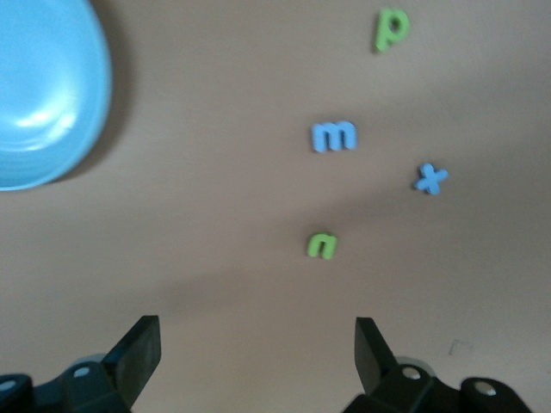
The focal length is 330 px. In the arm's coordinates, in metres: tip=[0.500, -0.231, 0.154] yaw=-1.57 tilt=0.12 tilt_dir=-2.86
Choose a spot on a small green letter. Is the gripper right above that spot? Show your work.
Small green letter: at (393, 29)
Spot straight below the gripper: (262, 240)
Error right in the picture ≈ 0.116 m
Error up in the picture ≈ 0.186 m
Picture right, in the arm's axes = (cos(yaw), sin(yaw)) = (cos(-1.57), sin(-1.57)) = (0.001, -1.000)
Picture up, in the arm's axes = (-sin(yaw), cos(yaw)) = (1.000, 0.001)
Move = error right * picture right + error up * picture up = 0.116 * (0.001, -1.000) + 0.186 * (1.000, 0.001) = (0.186, -0.116) m
New position = tip + move = (0.500, -0.231) + (0.186, -0.116) = (0.686, -0.347) m
Distance to move = sqrt(0.186^2 + (-0.116)^2) = 0.219 m
Lined up (within 0.02 m)? 0.219 >= 0.02, so no
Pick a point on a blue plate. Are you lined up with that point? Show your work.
Blue plate: at (54, 53)
Spot straight below the gripper: (262, 240)
Error right in the picture ≈ -0.166 m
Error up in the picture ≈ 0.168 m
Picture right, in the arm's axes = (cos(yaw), sin(yaw)) = (cos(-1.57), sin(-1.57)) = (0.001, -1.000)
Picture up, in the arm's axes = (-sin(yaw), cos(yaw)) = (1.000, 0.001)
Move = error right * picture right + error up * picture up = -0.166 * (0.001, -1.000) + 0.168 * (1.000, 0.001) = (0.168, 0.166) m
New position = tip + move = (0.500, -0.231) + (0.168, 0.166) = (0.668, -0.065) m
Distance to move = sqrt(0.168^2 + 0.166^2) = 0.236 m
Lined up (within 0.02 m)? 0.236 >= 0.02, so no
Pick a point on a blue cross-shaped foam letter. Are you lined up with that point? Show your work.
Blue cross-shaped foam letter: at (429, 182)
Spot straight below the gripper: (262, 240)
Error right in the picture ≈ 0.156 m
Error up in the picture ≈ 0.054 m
Picture right, in the arm's axes = (cos(yaw), sin(yaw)) = (cos(-1.57), sin(-1.57)) = (0.001, -1.000)
Picture up, in the arm's axes = (-sin(yaw), cos(yaw)) = (1.000, 0.001)
Move = error right * picture right + error up * picture up = 0.156 * (0.001, -1.000) + 0.054 * (1.000, 0.001) = (0.054, -0.156) m
New position = tip + move = (0.500, -0.231) + (0.054, -0.156) = (0.554, -0.387) m
Distance to move = sqrt(0.054^2 + (-0.156)^2) = 0.165 m
Lined up (within 0.02 m)? 0.165 >= 0.02, so no
